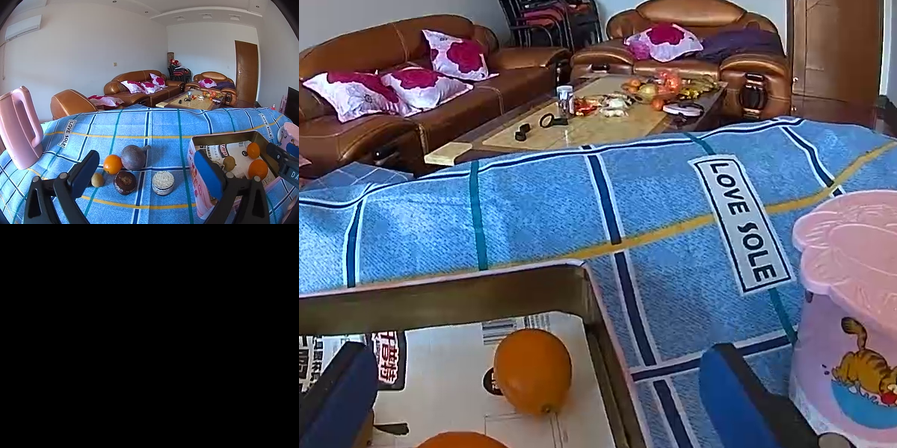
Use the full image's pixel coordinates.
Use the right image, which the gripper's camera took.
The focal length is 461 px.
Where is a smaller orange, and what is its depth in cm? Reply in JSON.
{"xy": [533, 371], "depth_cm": 18.1}
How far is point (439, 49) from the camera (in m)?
2.77
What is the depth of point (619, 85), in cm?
201.8
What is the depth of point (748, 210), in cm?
25.5
